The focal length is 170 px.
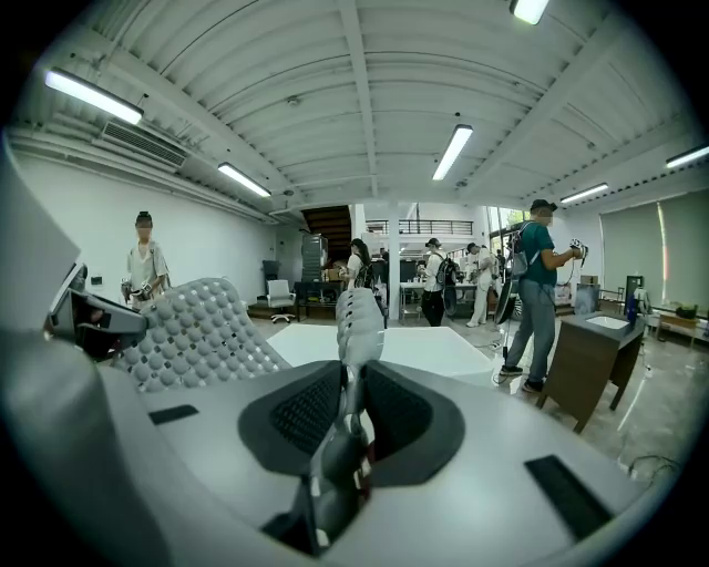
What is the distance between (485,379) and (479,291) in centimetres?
291.8

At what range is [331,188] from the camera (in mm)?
3577

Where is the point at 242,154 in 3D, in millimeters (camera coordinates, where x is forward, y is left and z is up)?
(1926, 1717, 1986)

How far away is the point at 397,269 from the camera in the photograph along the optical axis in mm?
3705

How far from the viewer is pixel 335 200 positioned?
3781 mm

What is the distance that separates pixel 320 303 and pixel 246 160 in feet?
10.762

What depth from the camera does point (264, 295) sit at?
491.8 centimetres

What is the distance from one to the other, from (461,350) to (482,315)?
281.6 cm

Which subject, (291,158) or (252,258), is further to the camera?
(252,258)

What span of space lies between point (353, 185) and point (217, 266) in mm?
3600

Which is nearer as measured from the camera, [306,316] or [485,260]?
[485,260]

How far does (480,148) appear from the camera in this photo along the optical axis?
1.818m

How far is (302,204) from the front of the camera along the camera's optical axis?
12.715ft

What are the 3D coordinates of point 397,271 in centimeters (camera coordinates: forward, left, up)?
(370.8, -100.2, 24.0)

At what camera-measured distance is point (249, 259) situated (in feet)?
13.941

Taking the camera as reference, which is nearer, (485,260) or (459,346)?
(459,346)

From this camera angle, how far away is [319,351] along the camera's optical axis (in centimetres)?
105.5

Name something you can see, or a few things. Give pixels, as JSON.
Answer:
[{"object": "mat", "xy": [197, 341]}]
